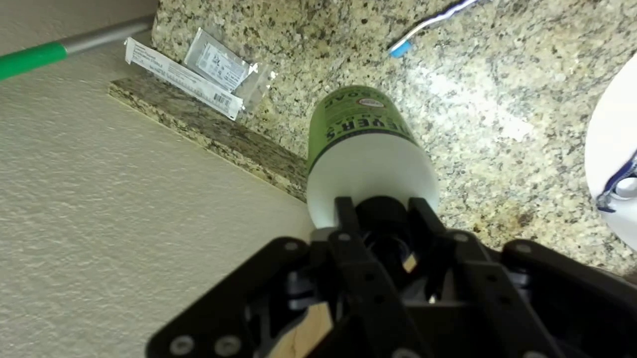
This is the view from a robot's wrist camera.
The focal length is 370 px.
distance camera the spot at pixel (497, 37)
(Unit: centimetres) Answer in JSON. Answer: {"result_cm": 40.9}
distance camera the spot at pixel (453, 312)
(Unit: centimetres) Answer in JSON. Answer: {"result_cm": 9.4}
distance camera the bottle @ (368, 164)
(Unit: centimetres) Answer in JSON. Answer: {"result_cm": 17.6}
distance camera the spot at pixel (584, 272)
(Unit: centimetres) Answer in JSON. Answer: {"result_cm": 10.7}
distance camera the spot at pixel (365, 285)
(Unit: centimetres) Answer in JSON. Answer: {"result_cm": 9.4}
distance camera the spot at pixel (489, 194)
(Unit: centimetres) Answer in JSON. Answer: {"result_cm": 48.4}
